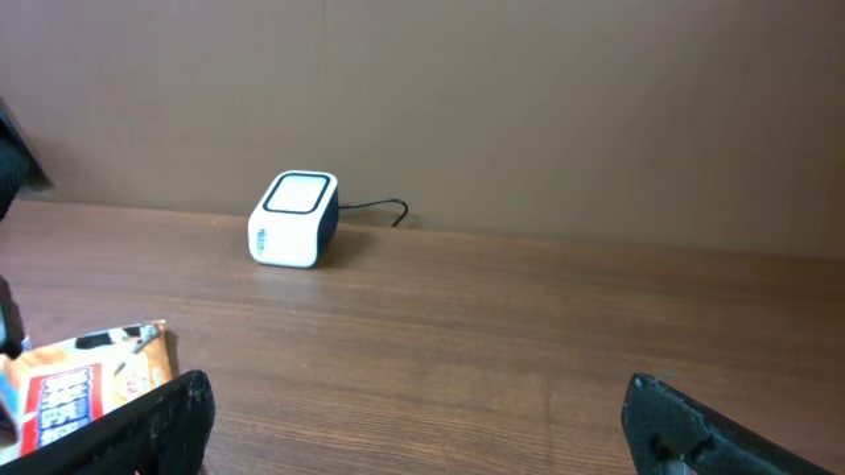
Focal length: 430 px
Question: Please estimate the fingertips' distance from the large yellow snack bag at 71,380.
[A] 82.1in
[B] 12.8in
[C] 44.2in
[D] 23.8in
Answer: B

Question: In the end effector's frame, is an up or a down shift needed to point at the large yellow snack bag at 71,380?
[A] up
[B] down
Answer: B

